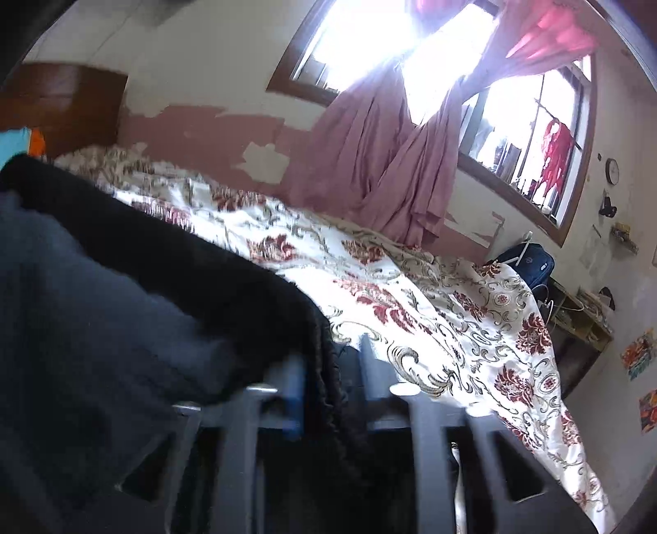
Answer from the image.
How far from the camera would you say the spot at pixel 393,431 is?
Looks like 6.0 cm.
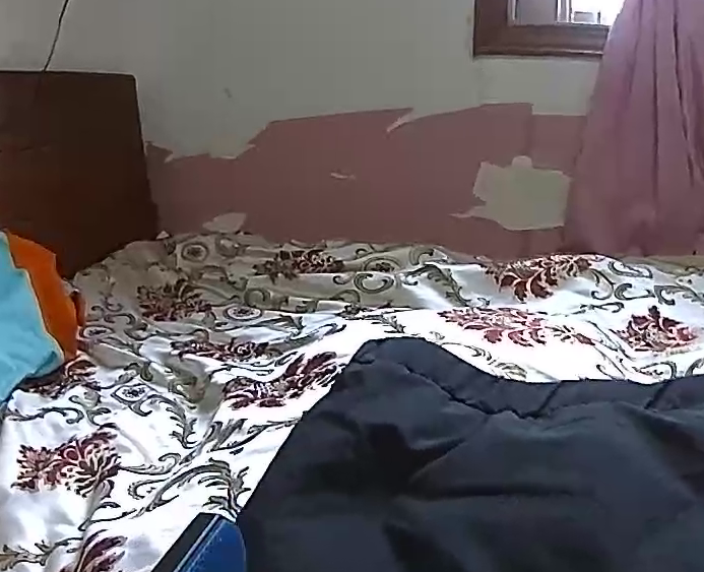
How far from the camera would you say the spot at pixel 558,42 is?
Looks like 126.8 cm.
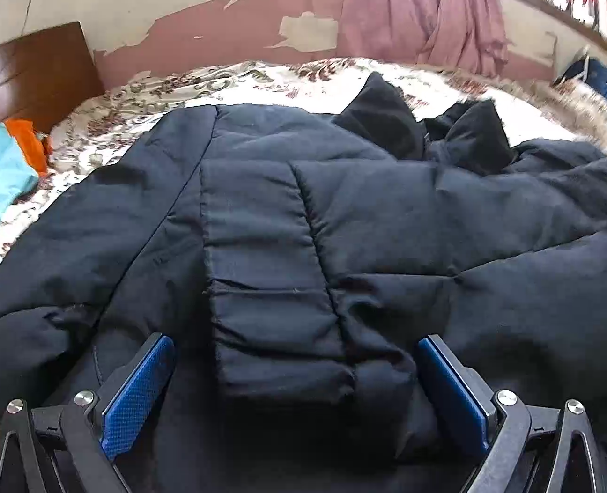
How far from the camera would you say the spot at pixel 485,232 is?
Looks like 12.4 cm.
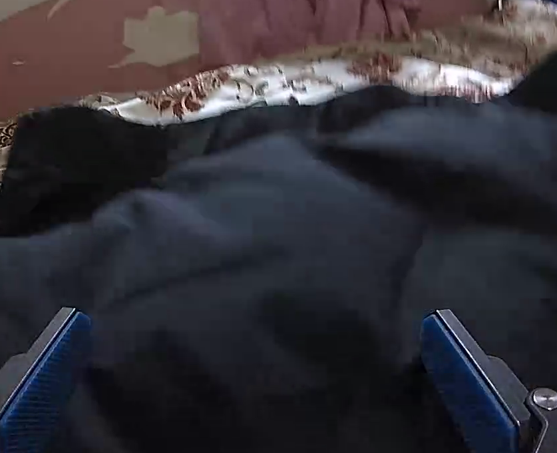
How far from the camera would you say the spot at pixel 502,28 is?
Looks like 97.7 cm.
